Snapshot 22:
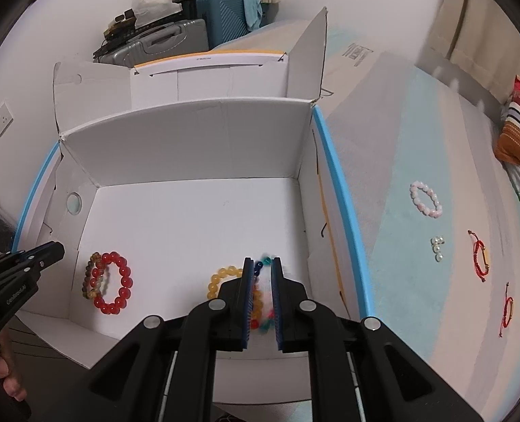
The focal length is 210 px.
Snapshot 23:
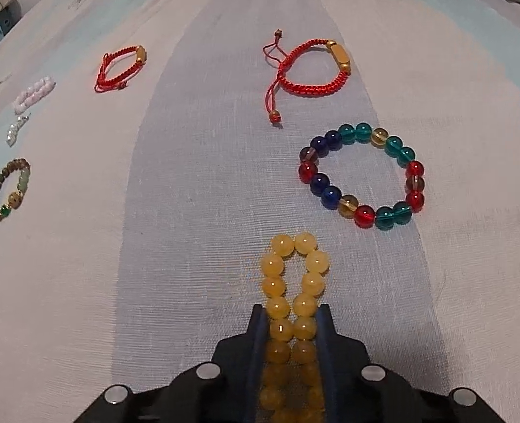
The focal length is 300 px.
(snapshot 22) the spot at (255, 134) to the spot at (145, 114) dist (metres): 0.127
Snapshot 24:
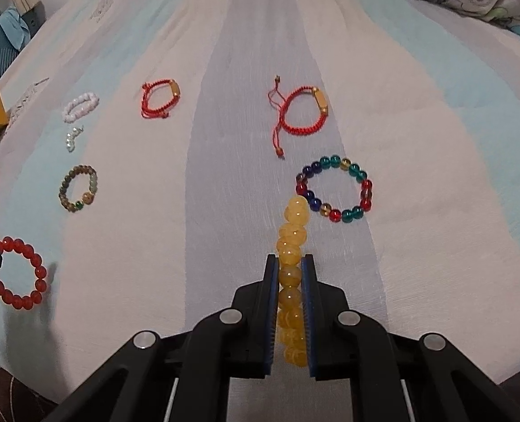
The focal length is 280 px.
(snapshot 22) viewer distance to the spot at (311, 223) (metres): 0.212
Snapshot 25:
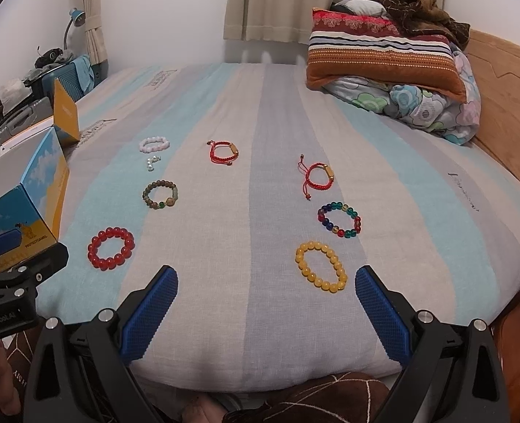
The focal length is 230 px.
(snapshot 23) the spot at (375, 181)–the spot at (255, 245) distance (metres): 0.068
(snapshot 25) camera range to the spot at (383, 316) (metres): 0.077
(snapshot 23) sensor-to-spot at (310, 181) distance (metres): 0.148
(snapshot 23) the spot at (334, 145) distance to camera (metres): 0.159
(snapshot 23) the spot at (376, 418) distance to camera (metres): 0.056
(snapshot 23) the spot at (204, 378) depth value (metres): 0.070
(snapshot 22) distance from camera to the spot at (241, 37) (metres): 0.676
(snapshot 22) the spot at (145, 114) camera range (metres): 0.185
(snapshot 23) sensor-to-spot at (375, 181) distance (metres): 0.145
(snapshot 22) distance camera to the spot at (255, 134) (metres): 0.219
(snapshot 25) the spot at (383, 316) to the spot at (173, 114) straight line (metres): 0.685
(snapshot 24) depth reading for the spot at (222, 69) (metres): 0.339
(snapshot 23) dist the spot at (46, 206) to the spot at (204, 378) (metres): 0.179
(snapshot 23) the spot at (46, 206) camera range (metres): 0.175
